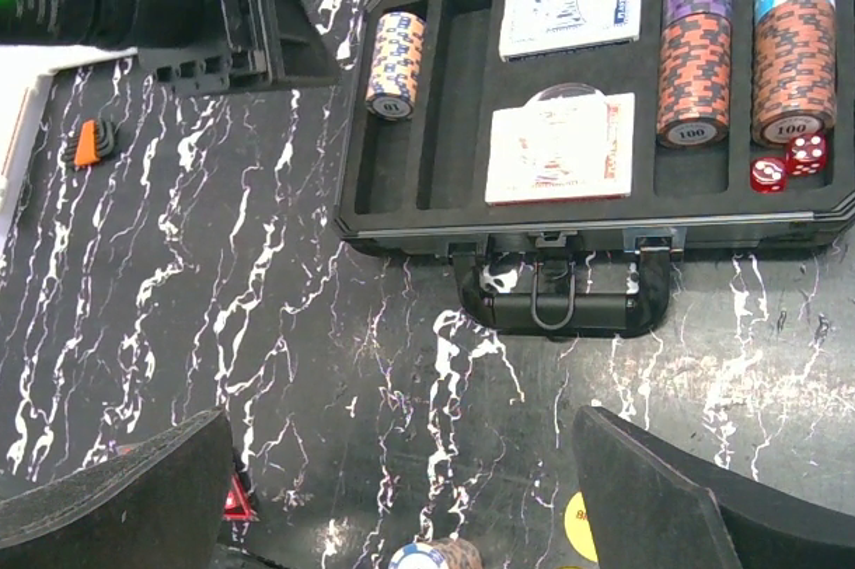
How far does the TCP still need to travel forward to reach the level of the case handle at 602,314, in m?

0.183 meters

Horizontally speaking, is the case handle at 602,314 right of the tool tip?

yes

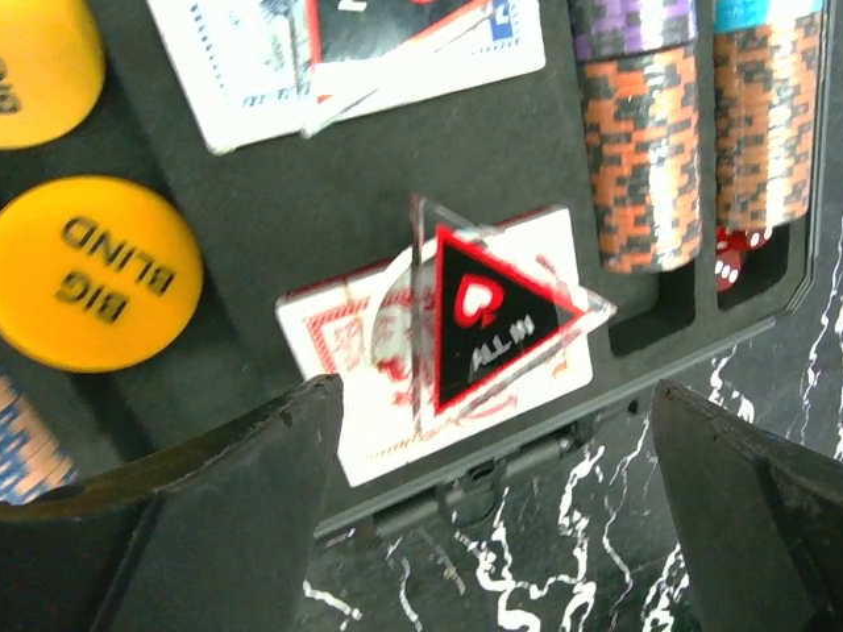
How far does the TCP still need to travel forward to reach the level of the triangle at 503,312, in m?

0.023 meters

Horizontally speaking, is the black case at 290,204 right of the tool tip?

no

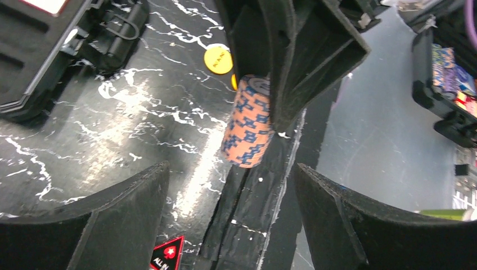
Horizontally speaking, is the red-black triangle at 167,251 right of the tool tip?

no

